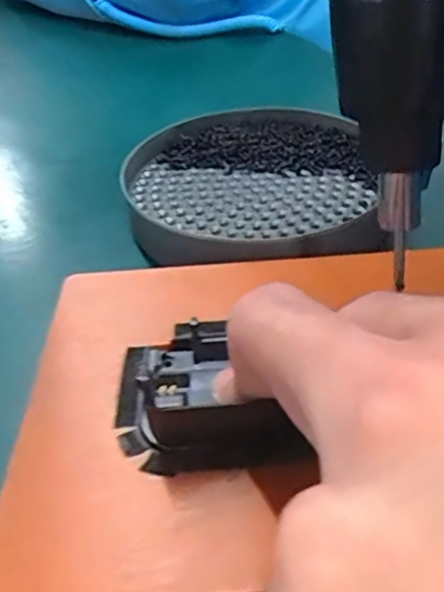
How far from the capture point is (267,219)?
0.248m

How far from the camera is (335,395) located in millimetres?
94

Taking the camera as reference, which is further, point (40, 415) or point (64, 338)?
point (64, 338)

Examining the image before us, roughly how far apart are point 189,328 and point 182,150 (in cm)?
12.6

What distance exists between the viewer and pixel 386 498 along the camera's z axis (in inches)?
2.86

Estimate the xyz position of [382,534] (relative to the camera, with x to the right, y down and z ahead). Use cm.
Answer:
(1.8, 2.6, 7.0)

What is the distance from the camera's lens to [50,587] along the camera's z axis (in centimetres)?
13.7

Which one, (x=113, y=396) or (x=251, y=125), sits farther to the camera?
(x=251, y=125)

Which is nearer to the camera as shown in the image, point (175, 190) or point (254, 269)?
point (254, 269)

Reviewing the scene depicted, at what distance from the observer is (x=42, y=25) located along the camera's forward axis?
536 millimetres

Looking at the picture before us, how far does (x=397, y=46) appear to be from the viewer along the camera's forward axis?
5.40 inches

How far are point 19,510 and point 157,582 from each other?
1.51 inches

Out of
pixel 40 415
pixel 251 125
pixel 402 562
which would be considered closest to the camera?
pixel 402 562

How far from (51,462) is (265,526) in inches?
2.19

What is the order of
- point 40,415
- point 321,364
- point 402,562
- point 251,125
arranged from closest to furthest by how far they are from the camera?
point 402,562, point 321,364, point 40,415, point 251,125

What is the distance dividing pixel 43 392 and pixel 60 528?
4.2 centimetres

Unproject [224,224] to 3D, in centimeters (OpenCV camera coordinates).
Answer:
(0.1, -2.8, 24.8)

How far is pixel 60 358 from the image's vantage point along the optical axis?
186 millimetres

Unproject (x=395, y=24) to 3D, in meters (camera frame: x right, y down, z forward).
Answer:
(0.039, -0.062, 0.135)

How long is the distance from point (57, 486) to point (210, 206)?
135 mm

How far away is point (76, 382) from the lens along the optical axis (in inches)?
7.10

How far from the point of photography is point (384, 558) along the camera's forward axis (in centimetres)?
6.8
